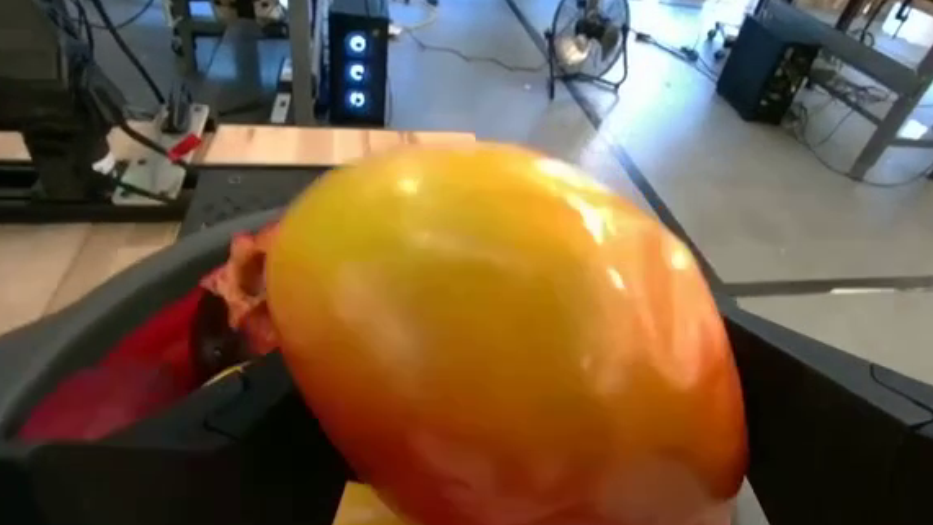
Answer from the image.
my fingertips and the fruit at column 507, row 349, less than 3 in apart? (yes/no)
yes

